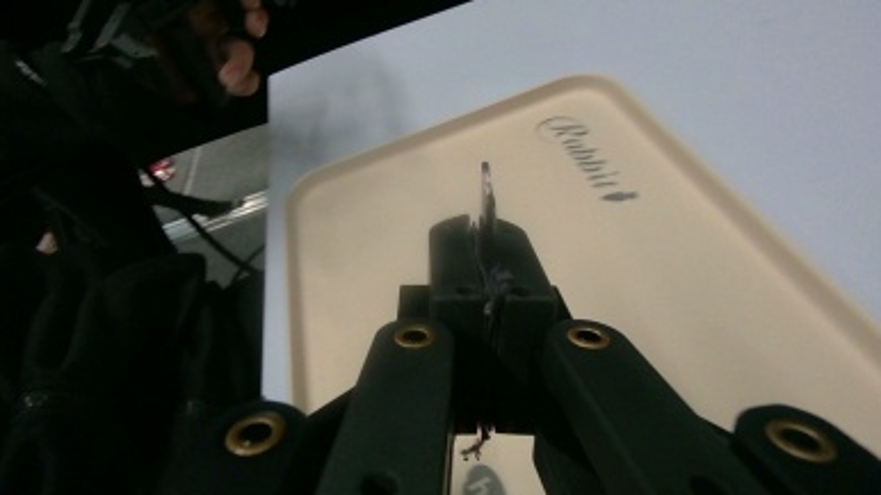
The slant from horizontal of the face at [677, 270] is 1°.
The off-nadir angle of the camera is 42°.
